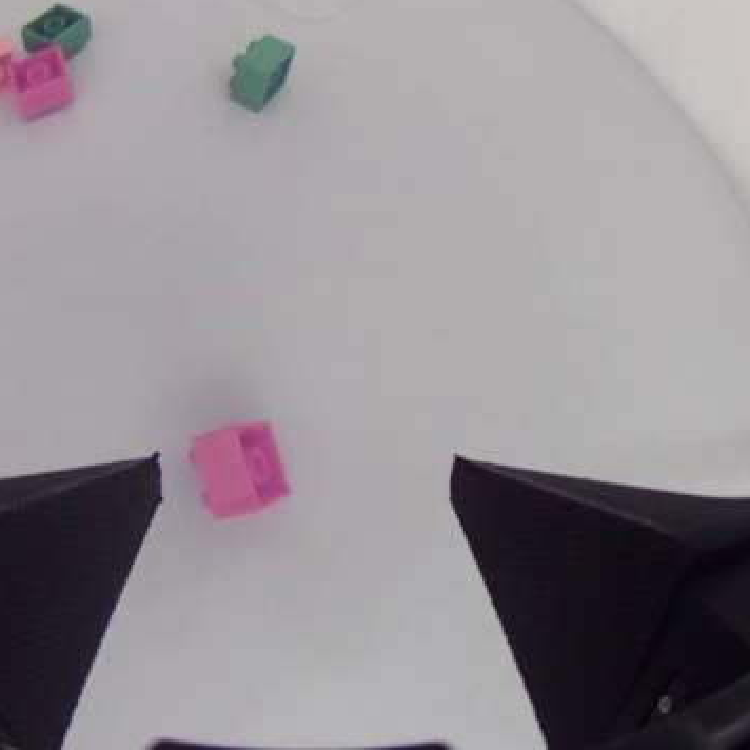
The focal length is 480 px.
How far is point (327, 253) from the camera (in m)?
0.23
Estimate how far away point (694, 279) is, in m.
0.32
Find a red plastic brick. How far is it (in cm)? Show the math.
Location: (237, 470)
Edge pixels: (226, 426), (251, 513)
Apparent size = sqrt((251 - 226)^2 + (513 - 426)^2) = 91 px
Actual size ≈ 3.2 cm
Distance from the camera = focal length * actual size / apparent size = 480 * 3.2 / 91 = 16.9 cm
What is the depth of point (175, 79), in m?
0.24
